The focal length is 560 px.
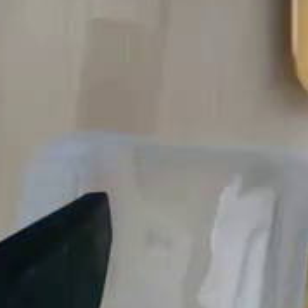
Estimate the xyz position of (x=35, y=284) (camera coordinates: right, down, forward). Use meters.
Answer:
(-0.015, 0.017, 0.078)

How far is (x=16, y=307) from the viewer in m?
0.073

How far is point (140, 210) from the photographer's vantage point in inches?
13.39

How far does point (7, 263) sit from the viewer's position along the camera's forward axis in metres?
0.079

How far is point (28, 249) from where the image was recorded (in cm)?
8.3

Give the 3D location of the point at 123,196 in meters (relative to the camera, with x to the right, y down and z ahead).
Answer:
(-0.017, 0.025, 0.340)

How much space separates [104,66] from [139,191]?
0.251 feet

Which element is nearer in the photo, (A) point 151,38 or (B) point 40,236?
(B) point 40,236

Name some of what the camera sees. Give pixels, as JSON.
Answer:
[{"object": "clear lid", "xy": [175, 245]}]

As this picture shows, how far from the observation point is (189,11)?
331 millimetres

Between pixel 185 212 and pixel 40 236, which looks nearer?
pixel 40 236

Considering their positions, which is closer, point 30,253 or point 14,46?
point 30,253

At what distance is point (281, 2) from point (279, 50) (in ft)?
0.095

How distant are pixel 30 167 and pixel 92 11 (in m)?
0.099

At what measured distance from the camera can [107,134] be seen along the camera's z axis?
340 mm

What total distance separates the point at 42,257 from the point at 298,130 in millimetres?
270

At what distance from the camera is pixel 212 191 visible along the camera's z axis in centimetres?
33.6

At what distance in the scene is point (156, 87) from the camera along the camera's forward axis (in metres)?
0.336
